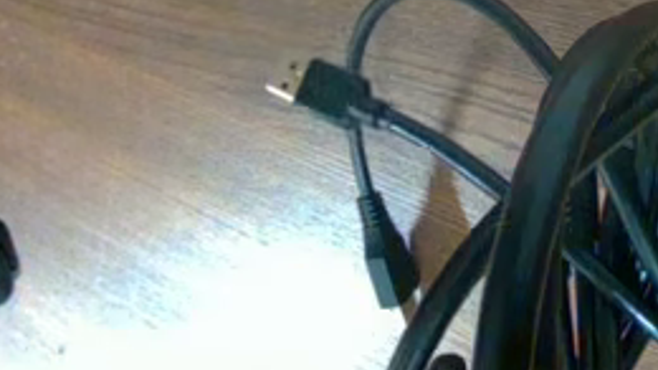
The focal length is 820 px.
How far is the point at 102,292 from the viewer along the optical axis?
484mm

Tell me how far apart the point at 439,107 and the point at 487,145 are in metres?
0.026

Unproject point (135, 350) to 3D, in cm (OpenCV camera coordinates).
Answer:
(-9.7, 8.6, 46.9)

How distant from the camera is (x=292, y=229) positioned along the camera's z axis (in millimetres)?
377

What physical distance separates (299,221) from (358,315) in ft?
0.161

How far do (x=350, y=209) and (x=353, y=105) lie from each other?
4.4cm

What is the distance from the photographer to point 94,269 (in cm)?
48.7

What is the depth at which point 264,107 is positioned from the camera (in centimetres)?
38.0

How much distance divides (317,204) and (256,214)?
0.128ft

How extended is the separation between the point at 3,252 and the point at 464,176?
18.0cm

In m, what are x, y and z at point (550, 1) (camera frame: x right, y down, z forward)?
(0.077, -0.064, 0.275)

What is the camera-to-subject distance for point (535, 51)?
278 millimetres

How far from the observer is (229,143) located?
1.309 feet

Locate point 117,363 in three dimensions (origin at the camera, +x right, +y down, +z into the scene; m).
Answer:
(-0.108, 0.094, 0.481)

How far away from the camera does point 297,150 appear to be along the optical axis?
0.369 m

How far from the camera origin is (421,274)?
0.330 meters

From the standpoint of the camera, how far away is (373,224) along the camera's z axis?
33.4 cm

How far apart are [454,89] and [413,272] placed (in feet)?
0.247
